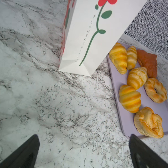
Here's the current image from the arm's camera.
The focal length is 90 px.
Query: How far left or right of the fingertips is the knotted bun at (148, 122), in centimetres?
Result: right 20.0
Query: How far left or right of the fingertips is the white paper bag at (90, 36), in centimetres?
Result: right 1.8
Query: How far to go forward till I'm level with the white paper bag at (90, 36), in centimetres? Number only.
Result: 15.9
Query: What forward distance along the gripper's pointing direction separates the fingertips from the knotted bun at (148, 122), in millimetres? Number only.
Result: 145
